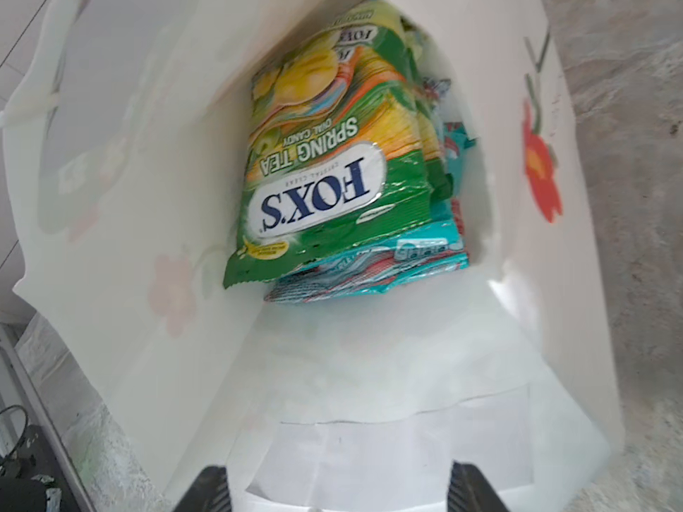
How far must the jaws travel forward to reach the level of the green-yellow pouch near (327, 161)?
19.4 centimetres
